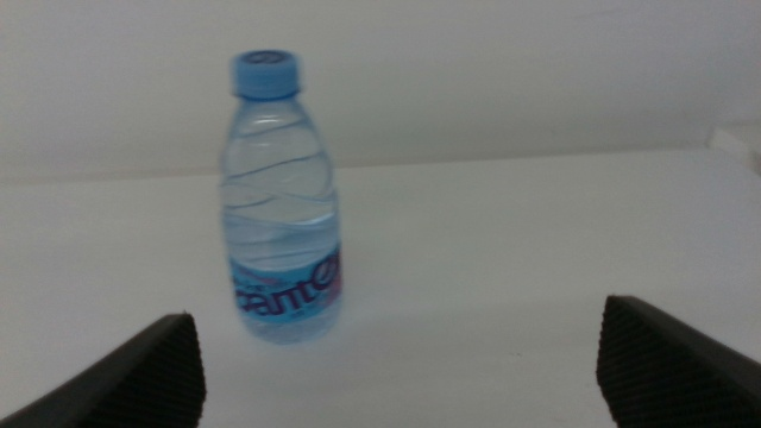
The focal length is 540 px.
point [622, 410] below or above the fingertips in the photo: Below.
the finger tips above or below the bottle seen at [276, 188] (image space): Below.
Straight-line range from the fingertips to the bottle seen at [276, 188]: 15.4 centimeters.
